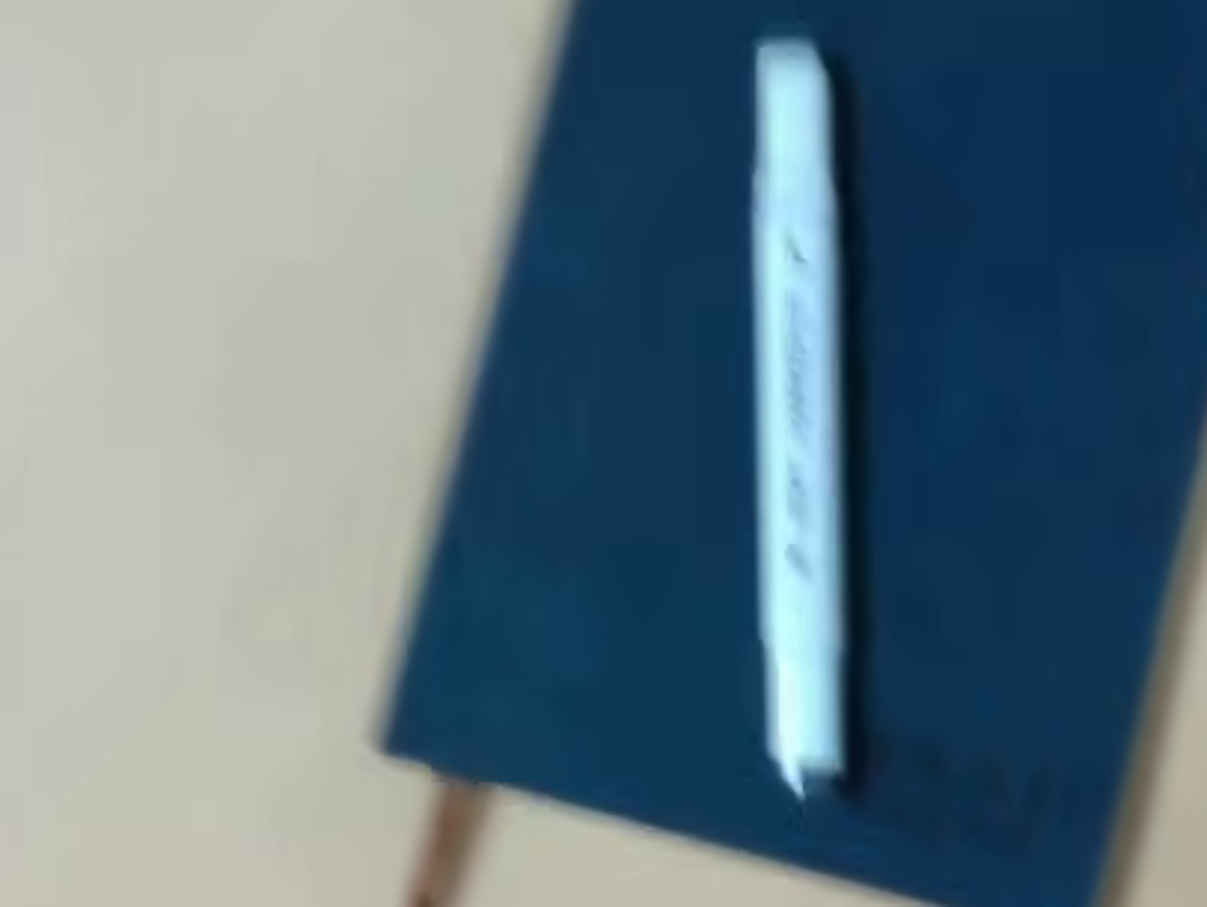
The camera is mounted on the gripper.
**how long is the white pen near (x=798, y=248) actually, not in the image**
15.1 cm.

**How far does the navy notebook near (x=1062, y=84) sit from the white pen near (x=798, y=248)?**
6.5 cm.

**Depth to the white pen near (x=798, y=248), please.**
35.1 cm.

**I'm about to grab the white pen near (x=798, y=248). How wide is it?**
1.6 cm.

